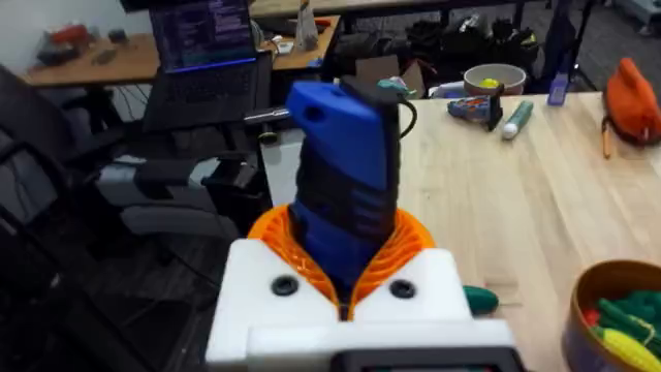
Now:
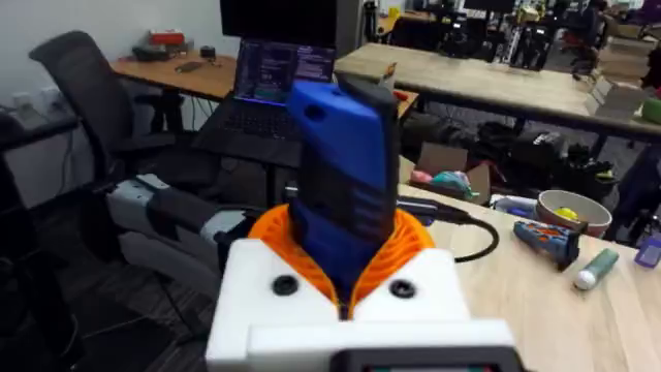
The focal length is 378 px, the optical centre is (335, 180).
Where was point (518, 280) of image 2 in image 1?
[459, 148]
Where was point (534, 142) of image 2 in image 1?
[460, 29]
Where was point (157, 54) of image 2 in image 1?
[65, 53]
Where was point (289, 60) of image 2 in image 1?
[205, 19]
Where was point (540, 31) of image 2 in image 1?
out of view
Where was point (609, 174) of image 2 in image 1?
[532, 39]
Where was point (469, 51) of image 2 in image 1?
out of view
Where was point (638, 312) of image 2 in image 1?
[553, 141]
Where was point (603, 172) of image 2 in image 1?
[526, 38]
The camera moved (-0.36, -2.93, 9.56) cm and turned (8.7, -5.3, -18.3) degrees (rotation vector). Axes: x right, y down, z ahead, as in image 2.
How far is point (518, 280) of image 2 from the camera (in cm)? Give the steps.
Same point in image 1: (459, 148)
Lens distortion: small
Without the rotation = (459, 148) rotated by (-8.7, 5.3, 18.3) degrees = (494, 253)
Shift in y = 253 - 280 = -27 px
Pixels from centre = 253 - 180 = 73 px
Depth = (focal length * move down - pixels from centre * move ahead) / shift = (378 * (-2.93) - 73 * 9.56) / (-27) = (-1107.54 - 697.88) / (-27) = -1805.42 / (-27) = 66.9 cm
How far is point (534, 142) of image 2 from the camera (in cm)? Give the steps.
Same point in image 1: (460, 29)
Lens distortion: small
Without the rotation = (460, 29) rotated by (-8.7, 5.3, 18.3) degrees = (527, 138)
Shift in x = 527 - 534 = -7 px, too small to triangulate
Estimated depth ≈ 249.2 cm
